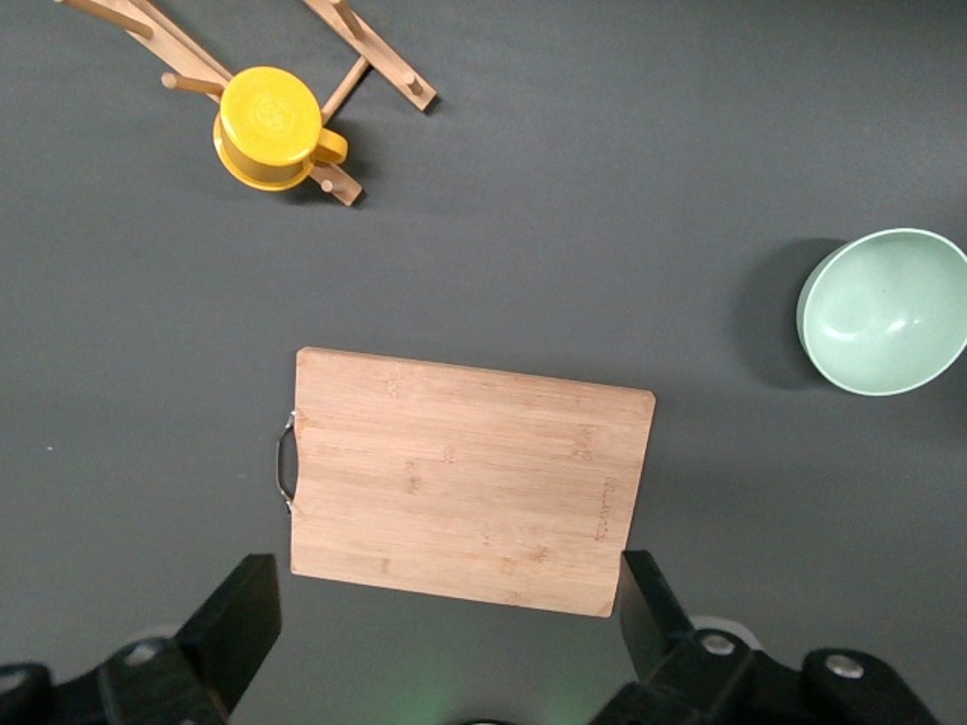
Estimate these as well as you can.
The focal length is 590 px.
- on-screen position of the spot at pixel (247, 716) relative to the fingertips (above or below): below
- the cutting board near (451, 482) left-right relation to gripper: left
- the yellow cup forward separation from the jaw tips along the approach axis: 25.5 cm
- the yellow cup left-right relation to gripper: left
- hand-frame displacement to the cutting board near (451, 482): left: 2.6 cm, then down: 8.2 cm, then forward: 39.4 cm
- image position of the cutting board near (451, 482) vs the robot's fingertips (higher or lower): higher
